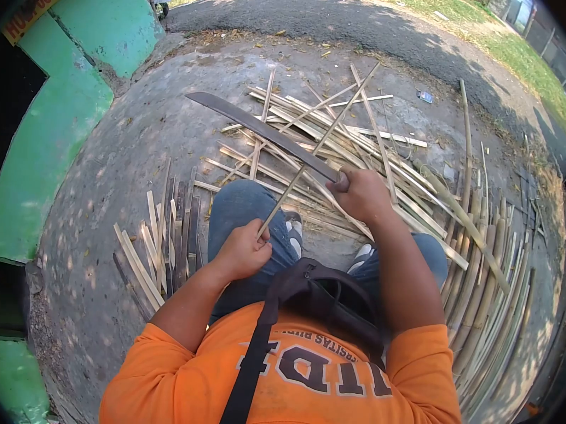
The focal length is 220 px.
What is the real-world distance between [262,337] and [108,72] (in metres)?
2.031

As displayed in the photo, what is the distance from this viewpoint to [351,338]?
28.5 cm

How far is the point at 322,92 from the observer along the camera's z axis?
40.22 inches

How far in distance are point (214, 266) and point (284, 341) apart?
16.8 cm

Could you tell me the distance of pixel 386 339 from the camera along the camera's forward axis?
0.312 m

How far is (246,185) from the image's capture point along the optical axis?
439 mm

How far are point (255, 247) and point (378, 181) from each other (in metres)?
0.250

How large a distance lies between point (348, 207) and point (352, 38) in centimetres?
147.4

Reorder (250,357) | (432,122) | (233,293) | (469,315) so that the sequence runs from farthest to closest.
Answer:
(432,122), (469,315), (233,293), (250,357)

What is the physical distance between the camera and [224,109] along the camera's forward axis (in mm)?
309

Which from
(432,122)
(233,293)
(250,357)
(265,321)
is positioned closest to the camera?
(250,357)

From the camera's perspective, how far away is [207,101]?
310 mm

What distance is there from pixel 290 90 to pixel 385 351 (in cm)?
118.1

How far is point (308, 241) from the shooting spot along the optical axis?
2.633ft

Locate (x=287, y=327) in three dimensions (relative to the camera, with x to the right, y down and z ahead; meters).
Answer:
(0.008, 0.173, 0.293)

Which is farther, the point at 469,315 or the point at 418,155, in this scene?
the point at 418,155

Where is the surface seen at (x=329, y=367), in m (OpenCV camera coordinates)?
(0.065, 0.213, 0.239)

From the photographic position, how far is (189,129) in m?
0.988

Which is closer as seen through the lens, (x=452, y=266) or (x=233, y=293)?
(x=233, y=293)

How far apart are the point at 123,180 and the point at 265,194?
36.01 inches

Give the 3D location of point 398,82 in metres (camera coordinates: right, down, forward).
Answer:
(0.705, -0.797, 1.018)

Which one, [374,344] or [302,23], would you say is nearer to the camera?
[374,344]

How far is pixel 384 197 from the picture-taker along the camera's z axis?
13.95 inches
